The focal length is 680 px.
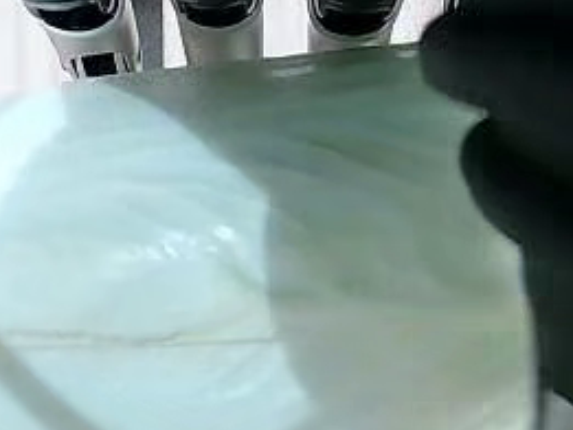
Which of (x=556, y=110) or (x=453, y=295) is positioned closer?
(x=556, y=110)

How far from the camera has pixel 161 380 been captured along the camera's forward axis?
0.309 ft

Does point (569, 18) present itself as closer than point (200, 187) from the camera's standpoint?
Yes

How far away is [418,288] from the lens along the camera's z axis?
0.292ft

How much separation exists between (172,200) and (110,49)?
0.171 ft

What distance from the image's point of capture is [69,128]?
105mm

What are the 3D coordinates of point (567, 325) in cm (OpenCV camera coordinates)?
(2.7, 1.1, 6.5)

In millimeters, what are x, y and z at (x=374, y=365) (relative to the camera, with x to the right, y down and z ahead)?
(12, 20, 91)

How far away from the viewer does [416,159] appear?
91 mm

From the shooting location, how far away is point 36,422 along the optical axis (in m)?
0.10

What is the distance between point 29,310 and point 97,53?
6.0 cm

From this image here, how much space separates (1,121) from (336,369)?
63 millimetres

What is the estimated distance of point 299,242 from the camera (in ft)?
0.30

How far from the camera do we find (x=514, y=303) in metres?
0.09

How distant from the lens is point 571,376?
6.8 cm

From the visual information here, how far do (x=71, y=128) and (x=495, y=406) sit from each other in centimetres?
7.2

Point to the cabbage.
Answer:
[227, 343]
